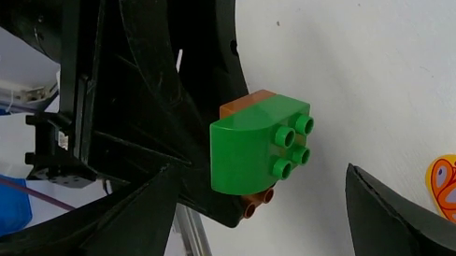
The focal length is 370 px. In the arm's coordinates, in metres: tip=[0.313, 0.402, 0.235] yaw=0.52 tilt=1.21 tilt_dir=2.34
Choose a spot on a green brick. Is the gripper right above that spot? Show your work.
Green brick: pixel (259, 143)
Going straight down, the gripper lands at: (265, 174)
Gap right in the picture ≈ 0.002 m
Gap up in the picture ≈ 0.012 m
Picture right, in the arm's axes = (cos(yaw), sin(yaw)) = (cos(0.52), sin(0.52)) = (0.868, 0.497)
Picture up, in the arm's axes = (-sin(yaw), cos(yaw)) = (-0.497, 0.868)
Move = gap right × picture right + gap up × picture up = 0.002 × (0.868, 0.497) + 0.012 × (-0.497, 0.868) = (-0.004, 0.011) m
New position = tip + move = (0.313, 0.402) + (-0.004, 0.011) = (0.309, 0.413) m
Distance to move = √((-0.004)² + 0.011²) = 0.012 m
Lined up (within 0.02 m)? 0.012 < 0.02, so yes
